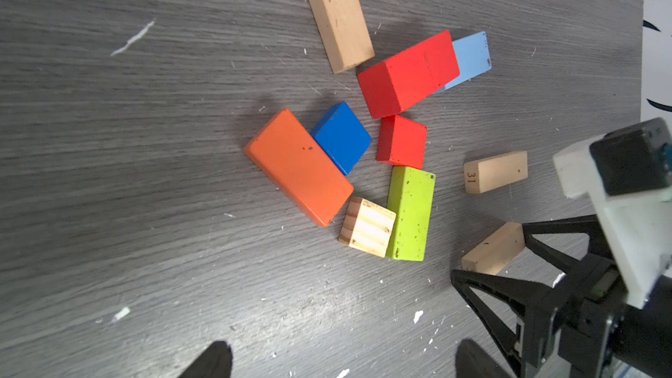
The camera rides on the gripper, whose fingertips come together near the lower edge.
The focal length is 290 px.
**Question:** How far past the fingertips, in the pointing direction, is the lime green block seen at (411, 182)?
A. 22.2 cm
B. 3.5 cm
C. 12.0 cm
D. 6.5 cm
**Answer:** C.

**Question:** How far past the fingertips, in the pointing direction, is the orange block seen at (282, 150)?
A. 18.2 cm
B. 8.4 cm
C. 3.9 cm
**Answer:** B.

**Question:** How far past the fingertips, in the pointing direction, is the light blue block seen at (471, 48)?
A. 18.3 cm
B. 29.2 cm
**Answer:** A.

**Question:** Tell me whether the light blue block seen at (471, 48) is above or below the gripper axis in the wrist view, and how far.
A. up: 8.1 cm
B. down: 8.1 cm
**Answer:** A.

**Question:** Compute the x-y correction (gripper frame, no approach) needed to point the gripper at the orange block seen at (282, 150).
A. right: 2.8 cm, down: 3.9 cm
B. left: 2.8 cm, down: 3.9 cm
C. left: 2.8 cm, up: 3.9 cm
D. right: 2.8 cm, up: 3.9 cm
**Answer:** C.

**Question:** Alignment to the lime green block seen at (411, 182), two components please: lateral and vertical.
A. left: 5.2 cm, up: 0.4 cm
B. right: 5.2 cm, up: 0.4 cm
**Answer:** B.

